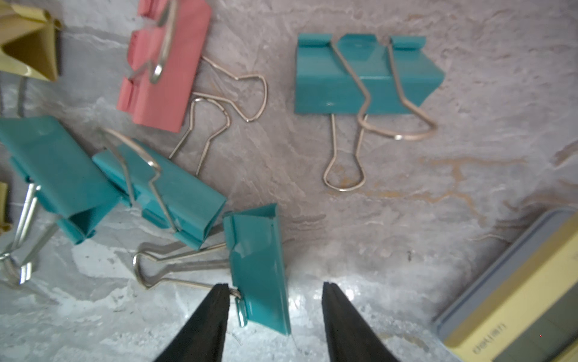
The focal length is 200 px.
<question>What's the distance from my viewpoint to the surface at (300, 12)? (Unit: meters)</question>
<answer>Its depth is about 0.088 meters.</answer>
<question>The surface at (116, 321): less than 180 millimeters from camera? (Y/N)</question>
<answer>Y</answer>
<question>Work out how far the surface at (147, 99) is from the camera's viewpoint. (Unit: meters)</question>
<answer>About 0.077 meters from the camera.</answer>
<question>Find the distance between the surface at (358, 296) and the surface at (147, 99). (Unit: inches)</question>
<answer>I'd say 5.1 inches.</answer>
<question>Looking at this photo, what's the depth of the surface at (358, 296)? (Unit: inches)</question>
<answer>4.2 inches, roughly.</answer>
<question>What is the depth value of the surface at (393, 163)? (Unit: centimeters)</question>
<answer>Maybe 9.6 centimeters.</answer>
